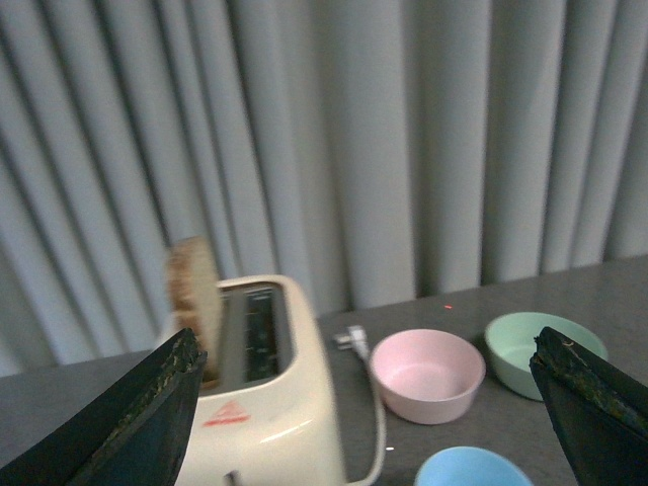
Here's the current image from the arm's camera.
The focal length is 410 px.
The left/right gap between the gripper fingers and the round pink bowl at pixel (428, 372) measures 11.4 cm right.
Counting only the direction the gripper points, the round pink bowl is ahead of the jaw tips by 25.7 cm.
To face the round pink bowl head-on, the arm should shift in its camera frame down.
